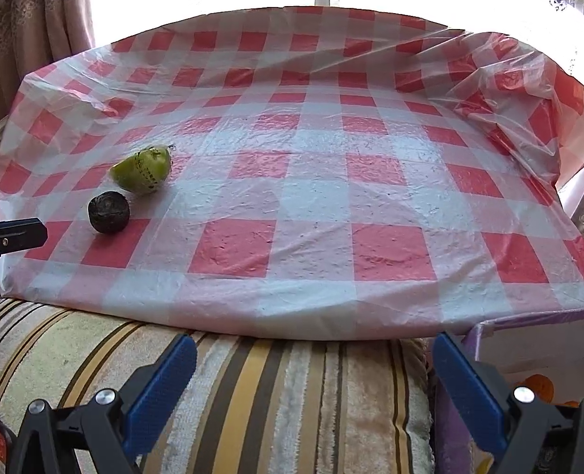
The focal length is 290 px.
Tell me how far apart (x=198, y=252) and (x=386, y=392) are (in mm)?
158

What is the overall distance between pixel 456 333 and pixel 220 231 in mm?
181

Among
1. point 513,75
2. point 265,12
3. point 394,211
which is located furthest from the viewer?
point 265,12

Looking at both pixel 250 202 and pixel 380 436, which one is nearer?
pixel 380 436

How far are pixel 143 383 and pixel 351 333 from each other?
12.0cm

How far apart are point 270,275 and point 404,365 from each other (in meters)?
0.109

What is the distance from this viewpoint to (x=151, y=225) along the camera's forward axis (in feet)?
0.750

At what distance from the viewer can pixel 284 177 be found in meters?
0.266

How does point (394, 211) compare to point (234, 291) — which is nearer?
point (234, 291)

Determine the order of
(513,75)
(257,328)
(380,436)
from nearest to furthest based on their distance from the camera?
(380,436) < (257,328) < (513,75)

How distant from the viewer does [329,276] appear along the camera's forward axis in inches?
7.24

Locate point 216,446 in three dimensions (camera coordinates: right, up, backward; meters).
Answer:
(-0.035, -0.089, -0.098)

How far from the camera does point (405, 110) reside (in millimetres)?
405

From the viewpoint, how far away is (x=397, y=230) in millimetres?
211

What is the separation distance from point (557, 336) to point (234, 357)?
0.252 m

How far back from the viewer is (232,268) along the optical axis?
192mm

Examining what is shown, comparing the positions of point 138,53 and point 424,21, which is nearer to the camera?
point 424,21

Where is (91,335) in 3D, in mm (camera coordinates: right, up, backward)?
(-128, -59, -143)

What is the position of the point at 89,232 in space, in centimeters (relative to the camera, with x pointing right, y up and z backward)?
(-19.7, 0.8, -23.0)

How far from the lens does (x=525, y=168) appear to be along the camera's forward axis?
0.905 ft

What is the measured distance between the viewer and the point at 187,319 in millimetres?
164

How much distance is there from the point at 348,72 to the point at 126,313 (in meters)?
0.556

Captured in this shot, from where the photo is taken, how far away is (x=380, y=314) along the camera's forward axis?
0.522 ft
